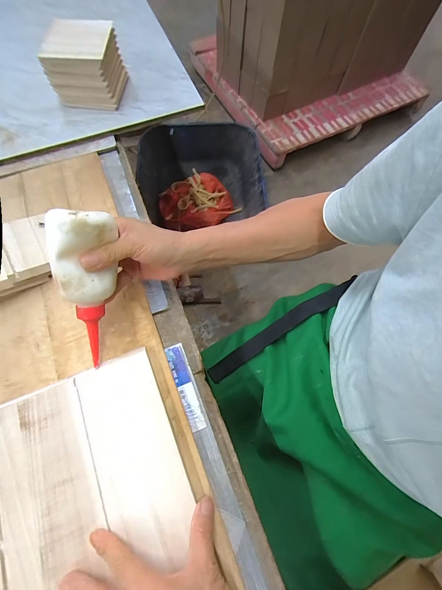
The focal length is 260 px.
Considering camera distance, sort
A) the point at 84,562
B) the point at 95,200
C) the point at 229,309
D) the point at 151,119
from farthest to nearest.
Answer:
the point at 229,309 > the point at 151,119 > the point at 95,200 > the point at 84,562

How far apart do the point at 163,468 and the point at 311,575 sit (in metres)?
0.233

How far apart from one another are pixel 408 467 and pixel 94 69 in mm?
649

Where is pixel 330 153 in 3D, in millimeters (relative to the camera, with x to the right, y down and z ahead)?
(577, -744, 1396)

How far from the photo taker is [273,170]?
133.6 cm

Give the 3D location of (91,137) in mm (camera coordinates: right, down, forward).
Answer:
(-217, -264, 444)

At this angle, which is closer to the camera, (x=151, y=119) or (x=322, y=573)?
(x=322, y=573)

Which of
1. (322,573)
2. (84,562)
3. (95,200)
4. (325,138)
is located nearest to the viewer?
(84,562)

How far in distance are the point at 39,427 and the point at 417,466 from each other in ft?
1.217

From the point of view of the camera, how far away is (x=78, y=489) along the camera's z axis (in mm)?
268

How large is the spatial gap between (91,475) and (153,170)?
4.220 feet

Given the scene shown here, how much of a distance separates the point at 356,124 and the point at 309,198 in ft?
4.552

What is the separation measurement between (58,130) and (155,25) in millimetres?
347

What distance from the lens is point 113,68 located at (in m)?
0.447

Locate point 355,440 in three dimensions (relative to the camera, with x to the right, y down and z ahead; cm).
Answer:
(14.9, 16.1, 29.2)

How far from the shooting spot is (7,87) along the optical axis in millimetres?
484

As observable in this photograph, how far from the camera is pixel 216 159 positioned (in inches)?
51.63

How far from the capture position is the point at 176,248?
297mm

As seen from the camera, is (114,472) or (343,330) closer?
(114,472)

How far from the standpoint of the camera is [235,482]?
29.2cm

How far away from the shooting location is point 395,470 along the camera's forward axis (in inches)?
10.36

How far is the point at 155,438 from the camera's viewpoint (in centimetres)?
28.7

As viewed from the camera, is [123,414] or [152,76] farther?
[152,76]
